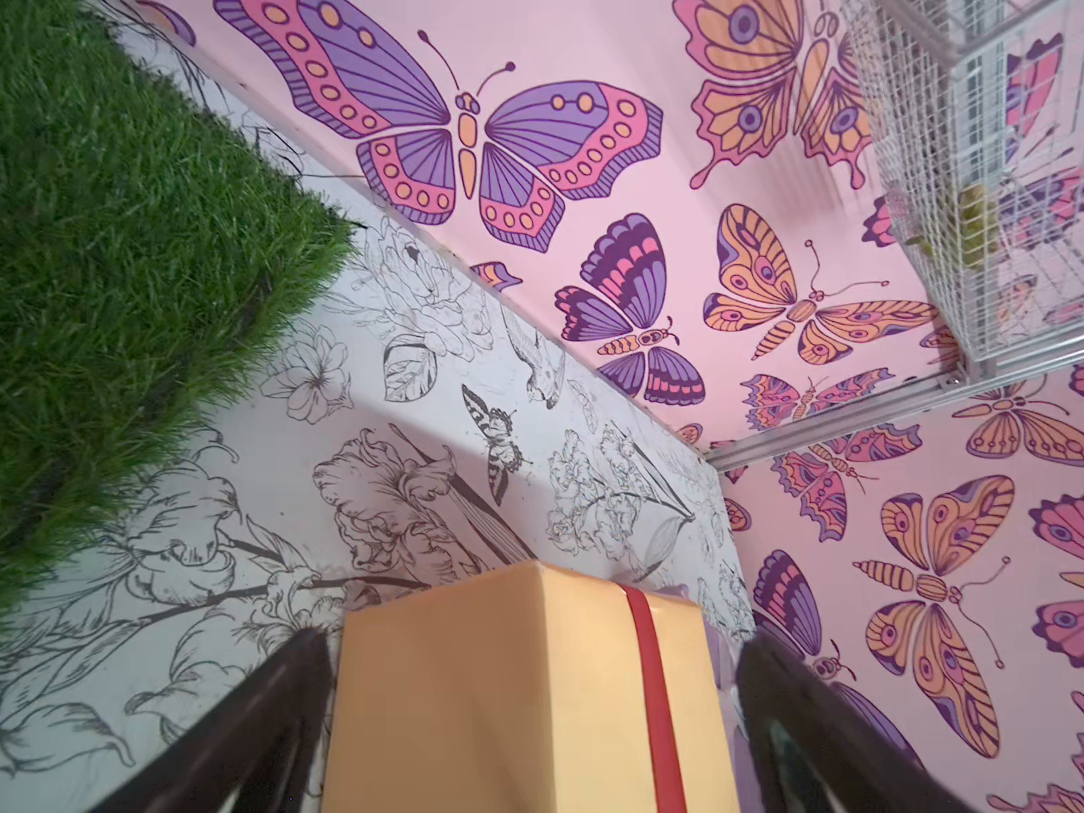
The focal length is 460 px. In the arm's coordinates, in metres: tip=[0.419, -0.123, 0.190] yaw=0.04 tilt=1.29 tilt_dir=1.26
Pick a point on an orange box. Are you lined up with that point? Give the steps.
Orange box: pixel (488, 713)
Where the gripper would land if it went straight down: (206, 715)
Offset right in the picture ≈ 0.058 m
Offset up in the picture ≈ -0.001 m
Picture right, in the arm's axes = (cos(yaw), sin(yaw)) = (cos(0.04), sin(0.04)) = (0.999, 0.040)
Picture up, in the arm's axes = (-sin(yaw), cos(yaw)) = (-0.040, 0.999)
Move = offset right × picture right + offset up × picture up = 0.058 × (0.999, 0.040) + (-0.001) × (-0.040, 0.999) = (0.058, 0.001) m
New position = tip + move = (0.419, -0.123) + (0.058, 0.001) = (0.477, -0.122) m
Distance to move = √(0.058² + 0.001²) = 0.058 m
Lined up (within 0.02 m)? 0.058 ≥ 0.02, so no
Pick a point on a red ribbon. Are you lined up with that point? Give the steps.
Red ribbon: pixel (664, 738)
Where the gripper would land if it went straight down: (206, 715)
Offset right in the picture ≈ 0.132 m
Offset up in the picture ≈ -0.007 m
Picture right, in the arm's axes = (cos(yaw), sin(yaw)) = (cos(0.04), sin(0.04)) = (0.999, 0.040)
Picture up, in the arm's axes = (-sin(yaw), cos(yaw)) = (-0.040, 0.999)
Move = offset right × picture right + offset up × picture up = 0.132 × (0.999, 0.040) + (-0.007) × (-0.040, 0.999) = (0.132, -0.002) m
New position = tip + move = (0.419, -0.123) + (0.132, -0.002) = (0.551, -0.125) m
Distance to move = √(0.132² + (-0.002)²) = 0.132 m
Lined up (within 0.02 m)? 0.132 ≥ 0.02, so no
